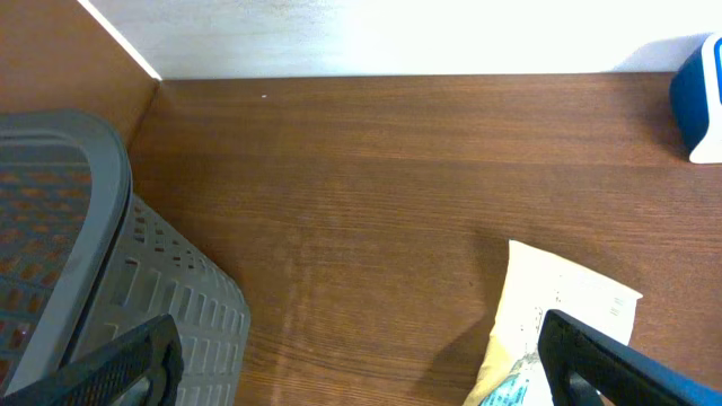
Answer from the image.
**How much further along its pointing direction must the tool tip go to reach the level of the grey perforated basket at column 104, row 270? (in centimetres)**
7.3 cm

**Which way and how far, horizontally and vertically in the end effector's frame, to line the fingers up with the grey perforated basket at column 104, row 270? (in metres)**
0.125 m left / 0.034 m down

